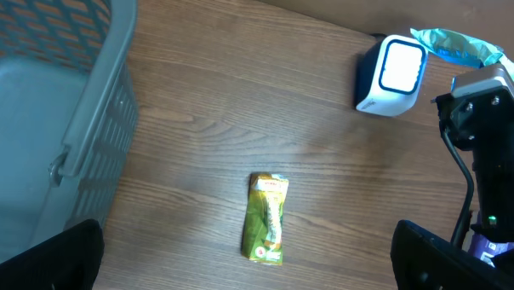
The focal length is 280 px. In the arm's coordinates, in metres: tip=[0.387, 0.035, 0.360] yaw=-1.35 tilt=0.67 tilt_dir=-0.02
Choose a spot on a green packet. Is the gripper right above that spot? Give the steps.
Green packet: pixel (261, 246)
Going straight down, the gripper lands at: (200, 201)
Error right in the picture: about 0.091 m
Error up in the picture: about -0.065 m
Picture right, in the arm's axes = (cos(yaw), sin(yaw)) = (cos(-1.35), sin(-1.35)) = (0.219, -0.976)
Picture up, in the arm's axes = (-sin(yaw), cos(yaw)) = (0.976, 0.219)
Move = error right * picture right + error up * picture up = 0.091 * (0.219, -0.976) + (-0.065) * (0.976, 0.219) = (-0.044, -0.103) m
New position = tip + move = (0.387, 0.035) + (-0.044, -0.103) = (0.343, -0.068) m
Distance to move = sqrt((-0.044)^2 + (-0.103)^2) = 0.112 m
Lined up (within 0.02 m)? 0.112 >= 0.02, so no
